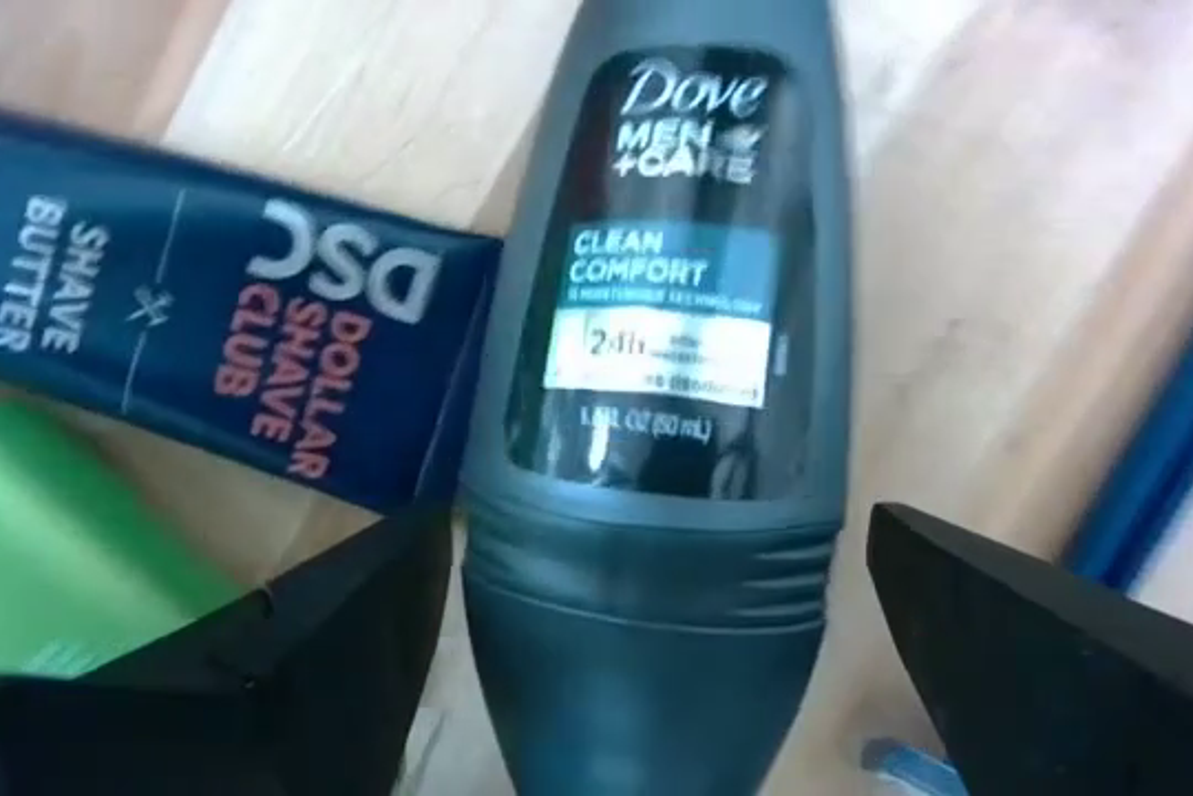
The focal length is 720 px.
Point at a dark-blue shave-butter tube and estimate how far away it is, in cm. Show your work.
Location: (175, 288)
Edge pixels: (134, 420), (203, 162)
Size in pixels = √((203 − 134)² + (420 − 162)²) = 267 px
True size ≈ 3.5 cm
Distance = focal length × true size / size in pixels = 720 × 3.5 / 267 = 9.4 cm
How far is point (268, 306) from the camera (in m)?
0.09
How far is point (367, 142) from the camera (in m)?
0.10
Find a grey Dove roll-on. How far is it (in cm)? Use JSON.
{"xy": [672, 332], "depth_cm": 7.9}
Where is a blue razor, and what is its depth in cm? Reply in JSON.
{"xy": [1189, 421], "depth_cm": 11.3}
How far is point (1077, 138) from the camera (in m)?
0.11
